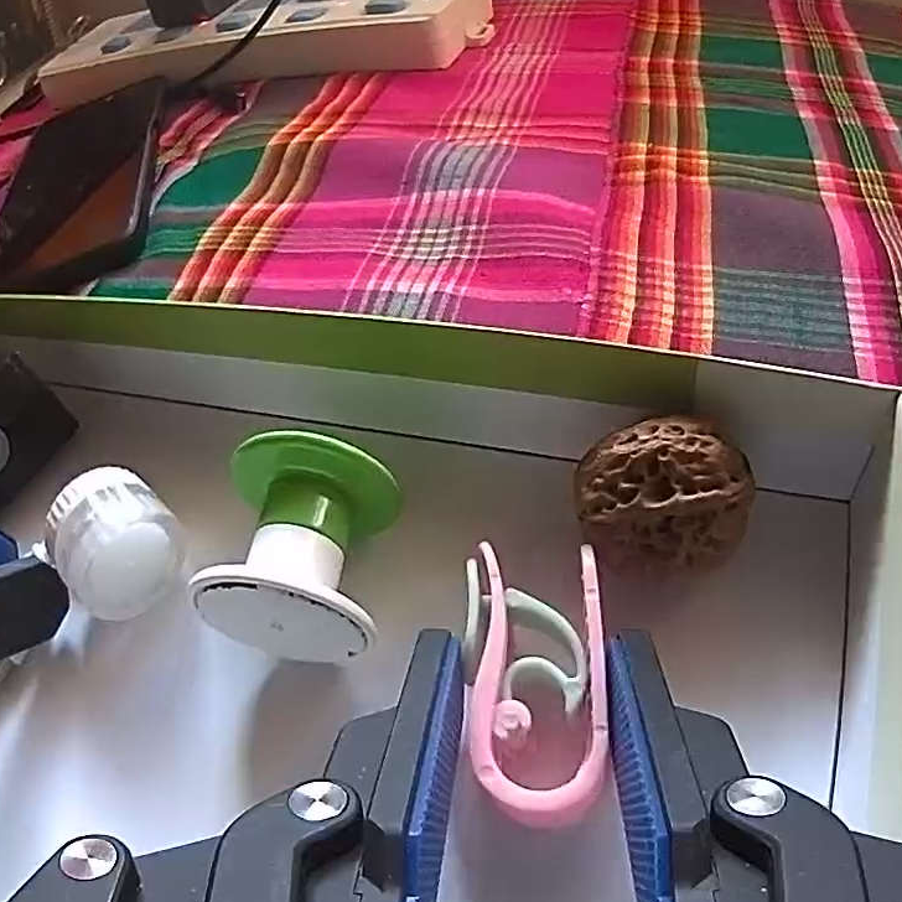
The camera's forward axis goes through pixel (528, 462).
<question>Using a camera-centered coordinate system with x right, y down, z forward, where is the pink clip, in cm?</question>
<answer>[0.2, 4.9, 11.5]</answer>
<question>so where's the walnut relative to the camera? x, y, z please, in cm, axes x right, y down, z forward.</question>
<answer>[2.2, 0.6, 12.5]</answer>
